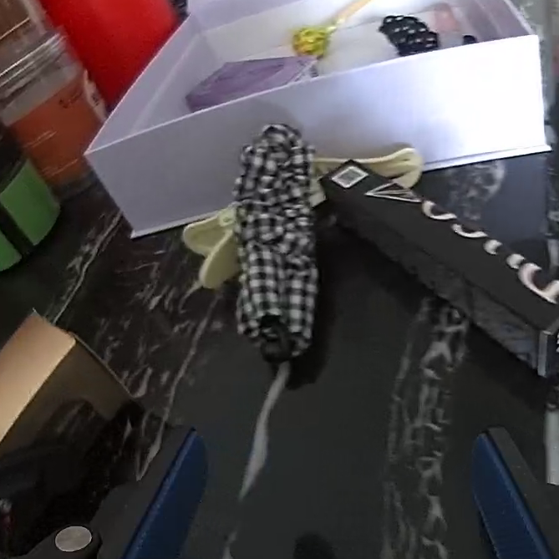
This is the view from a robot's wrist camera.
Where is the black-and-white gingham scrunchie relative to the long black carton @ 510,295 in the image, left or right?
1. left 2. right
1. left
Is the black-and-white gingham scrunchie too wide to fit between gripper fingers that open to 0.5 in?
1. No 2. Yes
2. Yes
